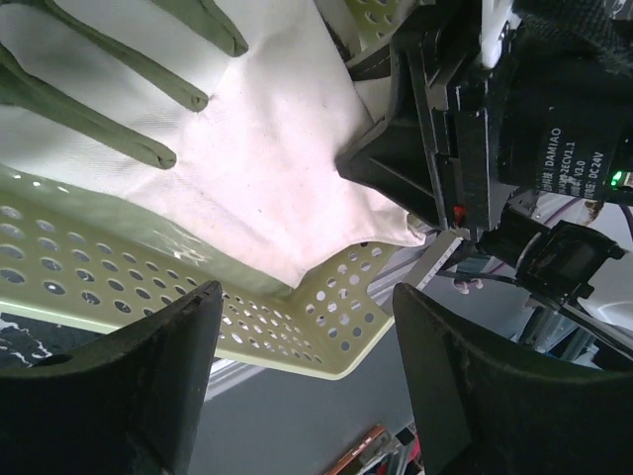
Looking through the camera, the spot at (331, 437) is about 0.576 m away.
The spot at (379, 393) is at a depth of 0.591 m.
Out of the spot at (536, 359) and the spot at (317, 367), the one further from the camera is the spot at (317, 367).
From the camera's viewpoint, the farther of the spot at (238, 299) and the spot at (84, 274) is the spot at (238, 299).
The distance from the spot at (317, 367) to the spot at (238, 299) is 0.075 m.
